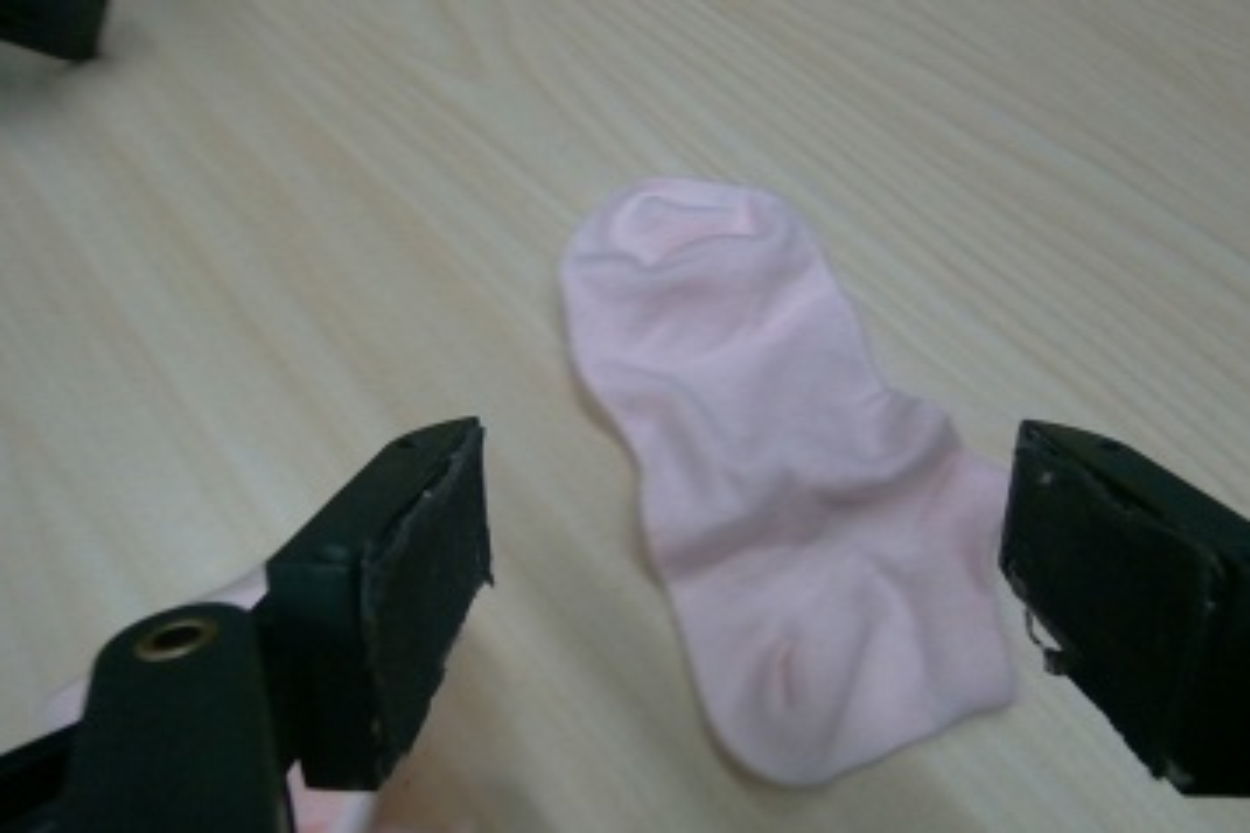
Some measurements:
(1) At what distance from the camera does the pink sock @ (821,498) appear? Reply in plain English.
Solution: In this image, the depth of the pink sock @ (821,498) is roughly 19.3 cm.
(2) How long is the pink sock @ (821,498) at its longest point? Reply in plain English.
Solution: At its longest, the pink sock @ (821,498) measures roughly 16.1 cm.
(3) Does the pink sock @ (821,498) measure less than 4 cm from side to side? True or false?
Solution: False.
